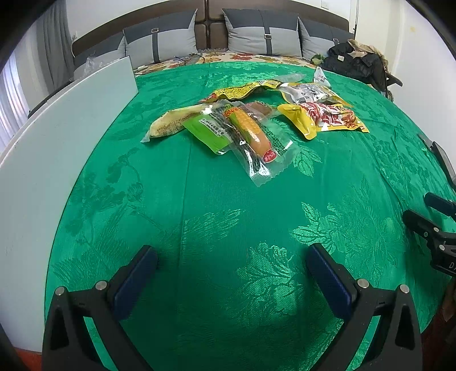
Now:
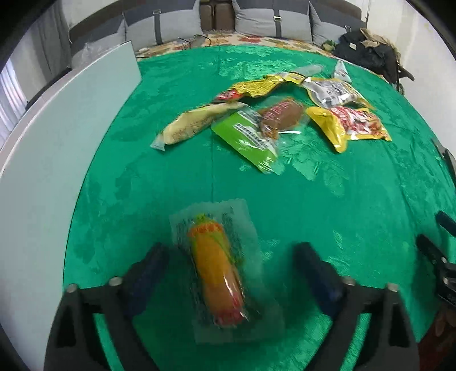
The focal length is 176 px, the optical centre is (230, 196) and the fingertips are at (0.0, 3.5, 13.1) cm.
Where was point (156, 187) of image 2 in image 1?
[141, 172]
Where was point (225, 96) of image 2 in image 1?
[205, 99]
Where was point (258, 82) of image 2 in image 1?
[236, 88]
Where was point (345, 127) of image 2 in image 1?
[314, 118]
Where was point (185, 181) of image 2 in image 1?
[166, 167]
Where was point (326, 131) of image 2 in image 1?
[296, 123]
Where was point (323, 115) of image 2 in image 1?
[293, 109]
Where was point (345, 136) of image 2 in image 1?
[315, 126]
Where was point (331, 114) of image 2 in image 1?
[300, 108]
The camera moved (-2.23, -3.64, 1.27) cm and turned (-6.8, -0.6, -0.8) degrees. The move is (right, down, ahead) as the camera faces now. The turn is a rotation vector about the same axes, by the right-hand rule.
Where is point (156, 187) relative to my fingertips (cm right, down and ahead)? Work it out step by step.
Same point in image 1: (141, 172)
Lens distortion: large, but it mostly cancels out here
Corrected for the turn = (141, 172) rotated by (6.8, 0.6, 0.8) degrees = (142, 149)
Disparity in y = 149 - 187 = -38 px
Pixels from centre = 149 - 196 = -47 px
Depth = (focal length * move down - pixels from centre * move ahead) / disparity = (176 * (-3.64) - (-47) * 1.27) / (-38) = (-640.64 - (-59.69)) / (-38) = -580.95 / (-38) = 15.3 cm
Right of the camera ≈ -6.9 cm
Down from the camera ≈ -0.8 cm
From the fingertips = (right, down, depth) - fingertips = (-6.9, -0.8, 15.3) - (0.0, 3.5, 13.1) = (-6.9, -4.3, 2.2) cm
Is that point where the fingertips would close? no
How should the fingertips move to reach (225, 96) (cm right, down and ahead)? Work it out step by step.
Same point in image 1: (205, 99)
Lens distortion: too large to triangulate
Depth by eye ≈ 17.2 cm
Right of the camera ≈ -0.6 cm
Down from the camera ≈ -10.9 cm
From the fingertips = (right, down, depth) - fingertips = (-0.6, -10.9, 17.2) - (0.0, 3.5, 13.1) = (-0.6, -14.4, 4.1) cm
Is that point where the fingertips would close? no
